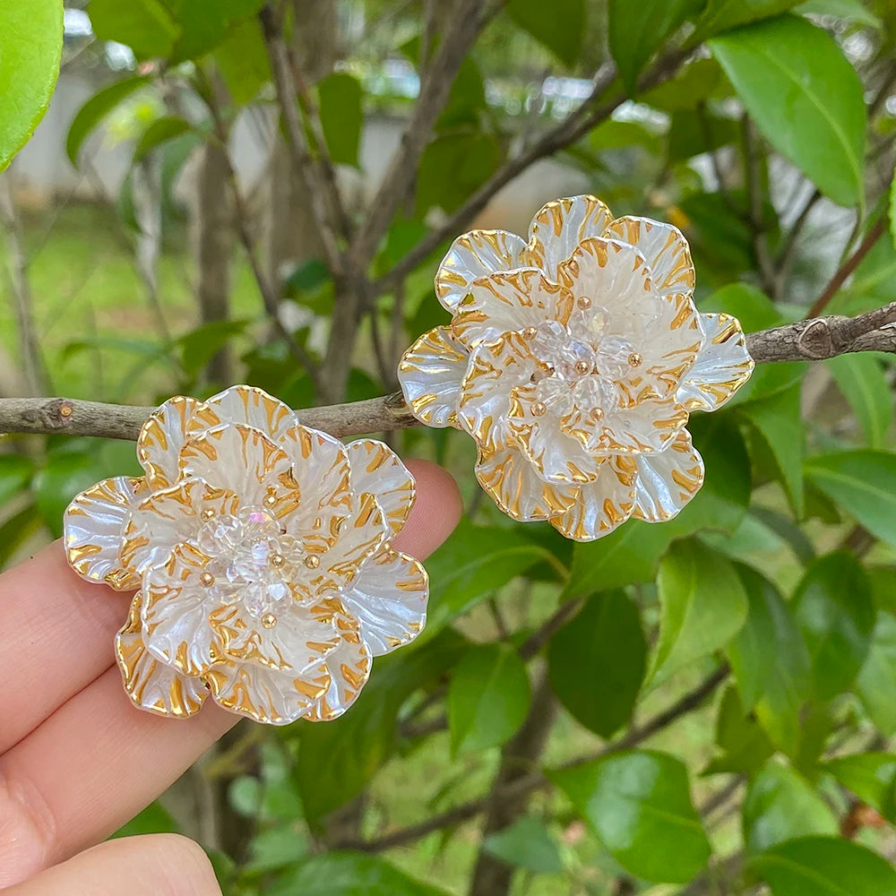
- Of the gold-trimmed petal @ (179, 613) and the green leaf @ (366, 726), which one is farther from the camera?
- the green leaf
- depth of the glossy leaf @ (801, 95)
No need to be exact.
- 21 centimetres
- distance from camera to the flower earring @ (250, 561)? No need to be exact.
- 19 centimetres
